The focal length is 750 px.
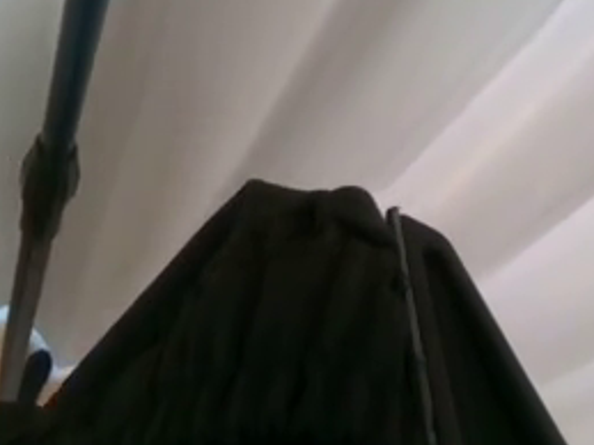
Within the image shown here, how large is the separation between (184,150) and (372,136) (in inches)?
8.28

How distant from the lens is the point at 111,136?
746mm

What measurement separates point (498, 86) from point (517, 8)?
6.7 cm

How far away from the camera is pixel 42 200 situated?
0.454m

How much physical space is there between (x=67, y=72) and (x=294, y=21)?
280 mm

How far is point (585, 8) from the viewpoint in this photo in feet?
1.600

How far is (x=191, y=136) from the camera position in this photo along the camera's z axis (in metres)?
0.736

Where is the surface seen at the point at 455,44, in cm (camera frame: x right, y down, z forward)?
(11.5, -12.8, 54.4)

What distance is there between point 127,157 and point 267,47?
20.5 cm

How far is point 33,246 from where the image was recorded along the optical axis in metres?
0.501

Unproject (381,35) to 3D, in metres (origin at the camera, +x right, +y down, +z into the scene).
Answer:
(0.065, -0.141, 0.573)

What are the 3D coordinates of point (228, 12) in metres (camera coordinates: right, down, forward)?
(-0.054, -0.165, 0.598)

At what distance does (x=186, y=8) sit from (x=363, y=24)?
0.139 metres

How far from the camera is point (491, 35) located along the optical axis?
526 mm

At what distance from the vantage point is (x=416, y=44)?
1.838ft

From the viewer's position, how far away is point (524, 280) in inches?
29.58

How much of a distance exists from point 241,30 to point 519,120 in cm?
23.6

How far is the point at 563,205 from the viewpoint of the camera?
64.9 cm
